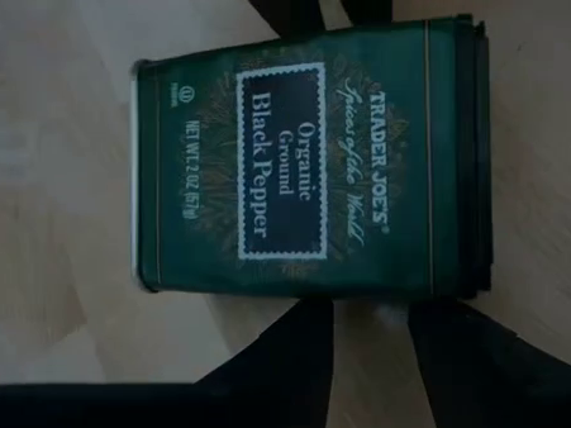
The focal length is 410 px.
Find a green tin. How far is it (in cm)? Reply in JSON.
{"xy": [312, 179], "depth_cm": 8.1}
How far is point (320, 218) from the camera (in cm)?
8.0
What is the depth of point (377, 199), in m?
0.078
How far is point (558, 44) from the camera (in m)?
0.110
